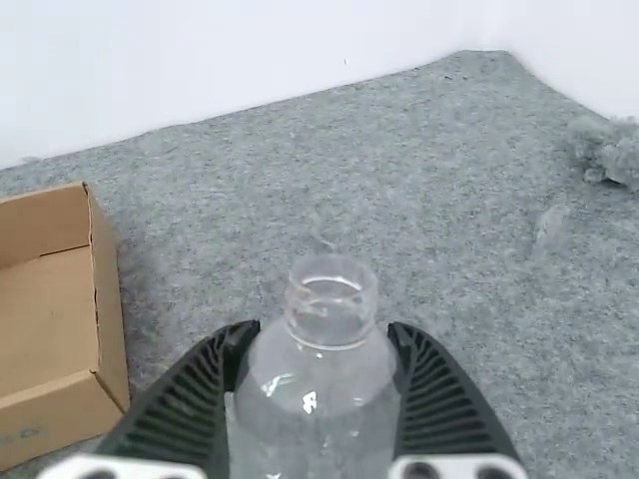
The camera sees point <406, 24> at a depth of 520 mm.
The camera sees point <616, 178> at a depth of 386 mm.
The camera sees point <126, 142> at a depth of 444 mm.
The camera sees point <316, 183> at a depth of 398 mm.
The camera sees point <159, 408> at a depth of 89 mm.
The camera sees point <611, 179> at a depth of 389 mm.
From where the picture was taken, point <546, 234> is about 349 mm away.
